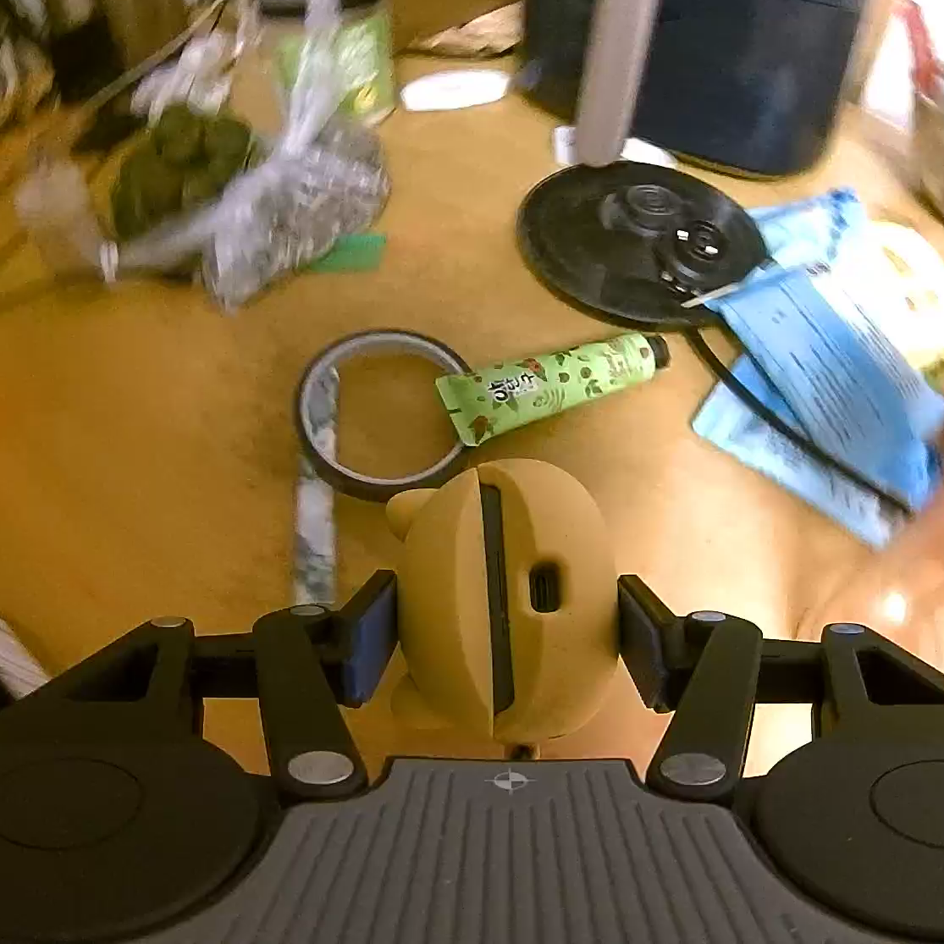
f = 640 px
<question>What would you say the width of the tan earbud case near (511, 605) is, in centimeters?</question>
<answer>~4.1 centimeters</answer>
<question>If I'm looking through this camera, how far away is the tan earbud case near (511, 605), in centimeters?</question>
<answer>~11.0 centimeters</answer>
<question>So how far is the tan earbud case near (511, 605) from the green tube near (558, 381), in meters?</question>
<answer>~0.178 meters</answer>
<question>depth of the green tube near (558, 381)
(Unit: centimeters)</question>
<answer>~27.8 centimeters</answer>
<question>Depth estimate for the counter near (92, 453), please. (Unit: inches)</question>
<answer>~10.8 inches</answer>
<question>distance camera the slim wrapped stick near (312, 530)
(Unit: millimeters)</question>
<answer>~250 millimeters</answer>
